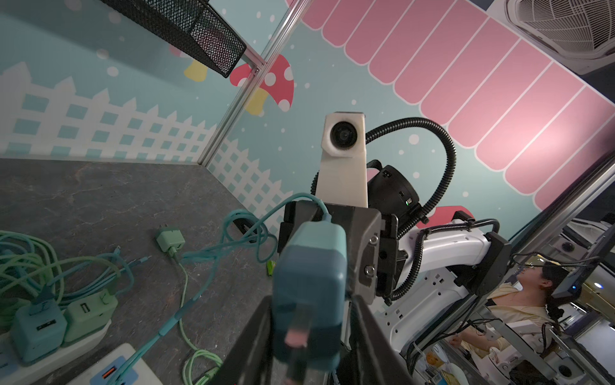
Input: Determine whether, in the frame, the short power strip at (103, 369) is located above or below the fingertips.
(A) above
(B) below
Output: B
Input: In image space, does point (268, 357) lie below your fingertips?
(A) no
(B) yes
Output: B
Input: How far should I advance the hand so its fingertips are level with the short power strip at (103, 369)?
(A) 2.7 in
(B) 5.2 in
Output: A
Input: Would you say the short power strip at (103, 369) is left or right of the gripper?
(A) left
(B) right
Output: A
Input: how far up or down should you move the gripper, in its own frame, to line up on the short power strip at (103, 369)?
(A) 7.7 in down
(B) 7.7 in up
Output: A
